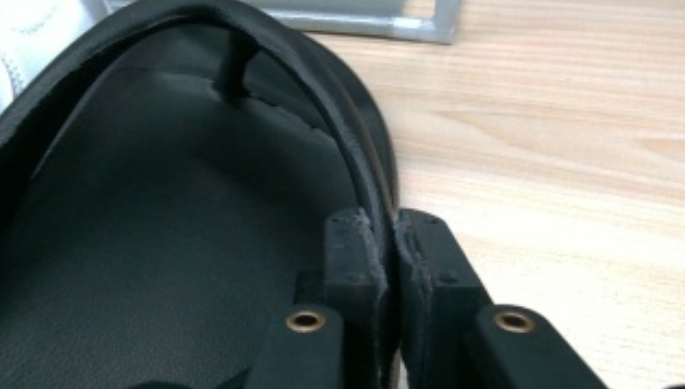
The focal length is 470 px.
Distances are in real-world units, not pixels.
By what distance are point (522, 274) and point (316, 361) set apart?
120 millimetres

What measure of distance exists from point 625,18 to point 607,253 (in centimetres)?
17.6

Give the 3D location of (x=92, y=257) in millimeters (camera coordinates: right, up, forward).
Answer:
(-88, -22, 165)

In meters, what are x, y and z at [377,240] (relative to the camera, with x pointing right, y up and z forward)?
(0.007, -0.009, 0.095)

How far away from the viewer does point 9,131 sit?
0.463 ft

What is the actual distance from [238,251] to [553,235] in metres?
0.113

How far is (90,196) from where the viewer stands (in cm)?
17.4

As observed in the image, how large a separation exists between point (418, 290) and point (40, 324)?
132 mm

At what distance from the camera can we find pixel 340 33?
0.276m

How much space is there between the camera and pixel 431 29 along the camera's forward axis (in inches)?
10.21

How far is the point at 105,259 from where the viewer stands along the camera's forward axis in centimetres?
16.4

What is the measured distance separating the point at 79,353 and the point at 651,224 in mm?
199

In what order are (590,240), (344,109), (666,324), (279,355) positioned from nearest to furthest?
(279,355) → (344,109) → (666,324) → (590,240)

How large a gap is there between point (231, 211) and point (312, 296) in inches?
3.53

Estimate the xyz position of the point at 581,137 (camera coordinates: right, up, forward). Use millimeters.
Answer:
(104, 24, 207)

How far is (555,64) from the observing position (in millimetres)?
246

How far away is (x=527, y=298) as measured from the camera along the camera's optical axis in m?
0.155

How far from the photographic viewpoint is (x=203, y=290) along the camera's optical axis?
15.0 cm

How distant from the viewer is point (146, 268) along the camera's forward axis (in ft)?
0.526

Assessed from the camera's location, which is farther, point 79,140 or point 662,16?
point 662,16

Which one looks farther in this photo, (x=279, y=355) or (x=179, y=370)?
(x=179, y=370)

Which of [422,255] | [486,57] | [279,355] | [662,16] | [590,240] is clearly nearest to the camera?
[279,355]
